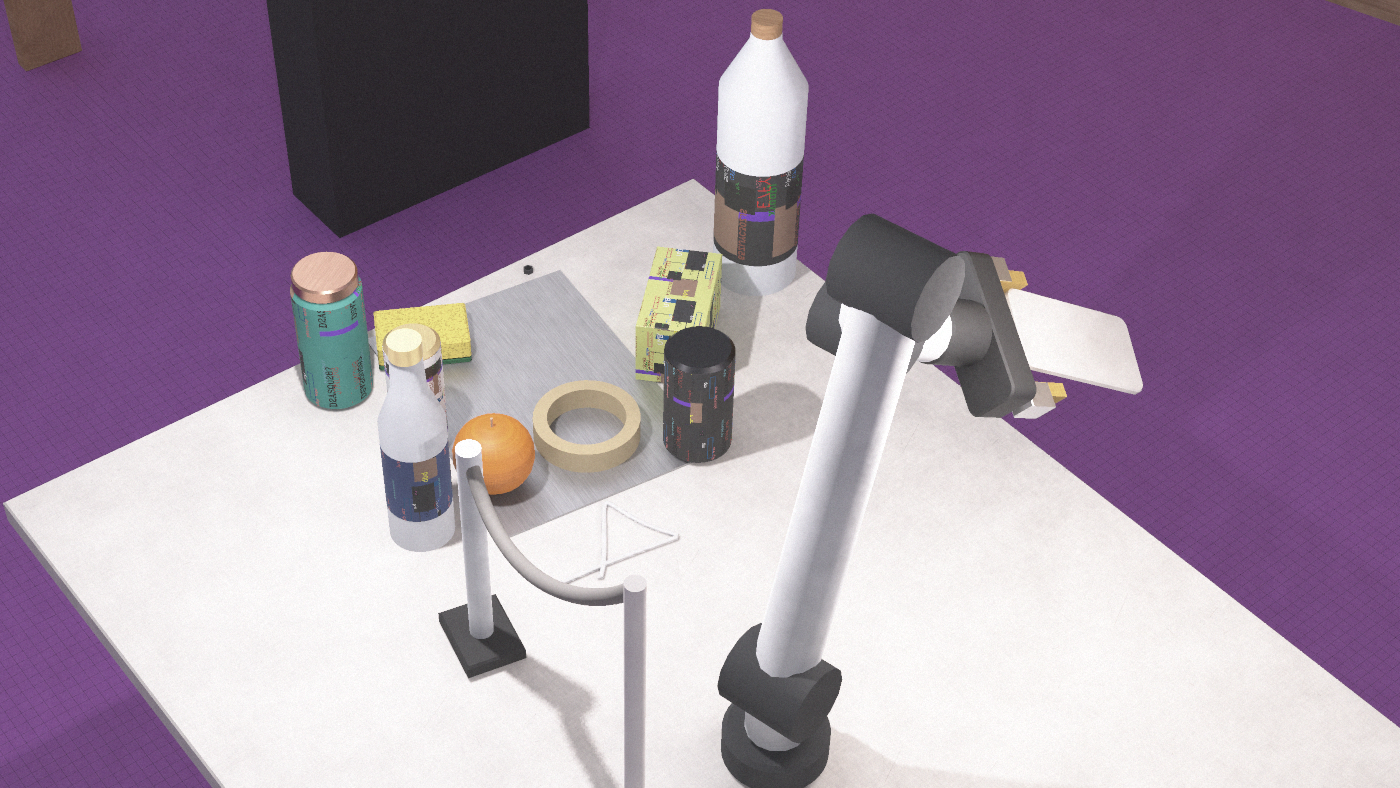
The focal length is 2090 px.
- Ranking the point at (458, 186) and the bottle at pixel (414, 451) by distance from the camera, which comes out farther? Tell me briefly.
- The point at (458, 186) lies farther out.
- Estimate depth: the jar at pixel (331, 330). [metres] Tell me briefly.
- Around 1.96 m.
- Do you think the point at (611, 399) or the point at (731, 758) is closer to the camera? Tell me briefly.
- It looks like the point at (731, 758) is nearer.
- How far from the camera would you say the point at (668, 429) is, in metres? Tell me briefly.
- 1.98 m, roughly.
